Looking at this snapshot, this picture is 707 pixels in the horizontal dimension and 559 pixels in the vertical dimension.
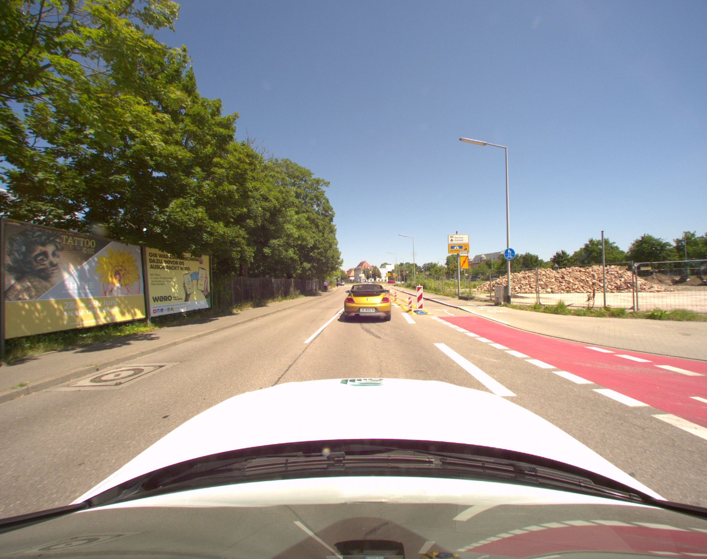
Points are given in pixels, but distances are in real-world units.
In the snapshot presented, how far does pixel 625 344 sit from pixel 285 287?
76.9 feet

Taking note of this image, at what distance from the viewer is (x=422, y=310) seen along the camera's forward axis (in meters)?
13.2

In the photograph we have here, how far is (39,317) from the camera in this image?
6422 millimetres

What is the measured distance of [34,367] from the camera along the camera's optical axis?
500 centimetres

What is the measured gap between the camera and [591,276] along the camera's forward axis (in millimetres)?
23560

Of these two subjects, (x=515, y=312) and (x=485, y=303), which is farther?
(x=485, y=303)

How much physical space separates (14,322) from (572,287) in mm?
31520

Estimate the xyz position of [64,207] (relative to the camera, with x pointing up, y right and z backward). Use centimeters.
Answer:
(237, -996, -897)

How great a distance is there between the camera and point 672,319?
898 cm

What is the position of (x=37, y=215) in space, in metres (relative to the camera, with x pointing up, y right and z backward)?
(1.90, -9.86, -8.12)

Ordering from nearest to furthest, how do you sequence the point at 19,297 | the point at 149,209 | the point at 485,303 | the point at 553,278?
the point at 19,297
the point at 149,209
the point at 485,303
the point at 553,278

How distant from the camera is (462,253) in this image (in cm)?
1898

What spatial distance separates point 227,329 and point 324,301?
1344 cm

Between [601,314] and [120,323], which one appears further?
[601,314]

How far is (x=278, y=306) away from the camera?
1754 cm

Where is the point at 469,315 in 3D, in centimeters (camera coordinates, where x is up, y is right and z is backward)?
(-163, 490, -1172)

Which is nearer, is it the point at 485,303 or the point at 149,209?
the point at 149,209

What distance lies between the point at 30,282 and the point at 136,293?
290 centimetres

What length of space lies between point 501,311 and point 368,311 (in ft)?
23.6

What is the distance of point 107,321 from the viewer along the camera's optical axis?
26.3ft

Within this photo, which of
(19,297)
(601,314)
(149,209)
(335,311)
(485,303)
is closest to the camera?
(19,297)

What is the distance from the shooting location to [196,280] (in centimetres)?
1232

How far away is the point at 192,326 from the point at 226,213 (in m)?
4.32
